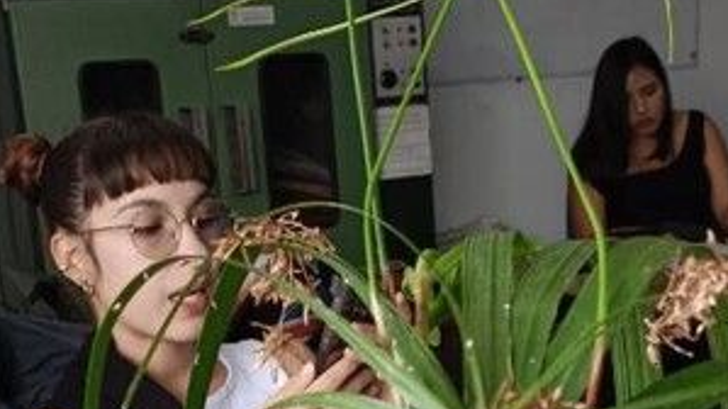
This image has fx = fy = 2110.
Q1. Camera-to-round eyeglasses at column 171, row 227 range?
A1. ~193 centimeters.

